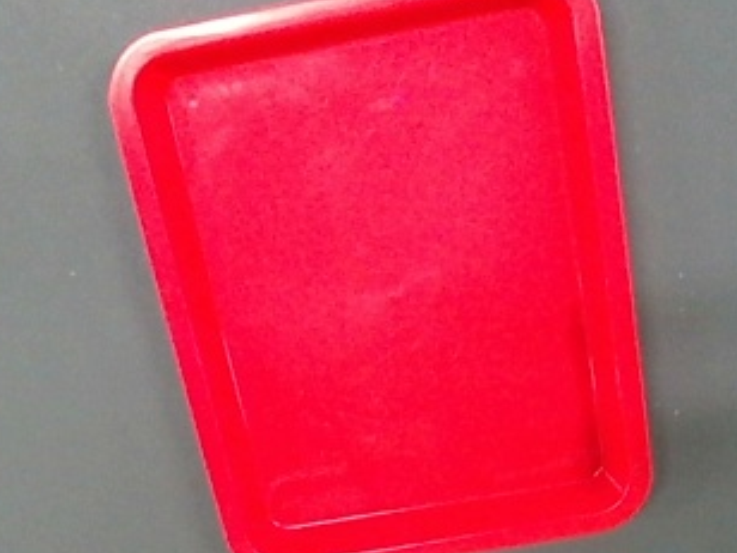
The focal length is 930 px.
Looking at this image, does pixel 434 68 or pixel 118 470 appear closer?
pixel 434 68

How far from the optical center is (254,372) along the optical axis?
57.2cm

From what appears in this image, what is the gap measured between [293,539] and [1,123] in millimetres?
305

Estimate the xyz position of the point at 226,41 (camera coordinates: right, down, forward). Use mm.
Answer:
(-76, -125, 519)

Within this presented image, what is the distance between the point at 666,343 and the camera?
559 millimetres

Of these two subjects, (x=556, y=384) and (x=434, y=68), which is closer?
(x=434, y=68)

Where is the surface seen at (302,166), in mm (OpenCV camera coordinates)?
(-37, -62, 546)

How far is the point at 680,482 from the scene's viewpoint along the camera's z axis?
1.893ft

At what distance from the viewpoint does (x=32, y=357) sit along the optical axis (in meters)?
0.575

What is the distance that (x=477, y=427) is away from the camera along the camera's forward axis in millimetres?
574

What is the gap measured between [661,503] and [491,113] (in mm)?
269

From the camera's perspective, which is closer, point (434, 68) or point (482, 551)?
point (434, 68)

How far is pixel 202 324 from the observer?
21.80 inches

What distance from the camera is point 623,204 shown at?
1.712 feet

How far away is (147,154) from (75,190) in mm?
59

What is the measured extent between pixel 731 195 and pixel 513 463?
0.207 m

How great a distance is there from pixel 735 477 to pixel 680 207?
0.586 ft

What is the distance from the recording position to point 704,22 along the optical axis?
523 mm

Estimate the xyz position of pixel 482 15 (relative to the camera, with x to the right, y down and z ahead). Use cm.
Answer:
(6.3, -14.1, 52.5)

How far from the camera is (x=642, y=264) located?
55.0 cm

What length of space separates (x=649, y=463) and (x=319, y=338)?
8.48 inches
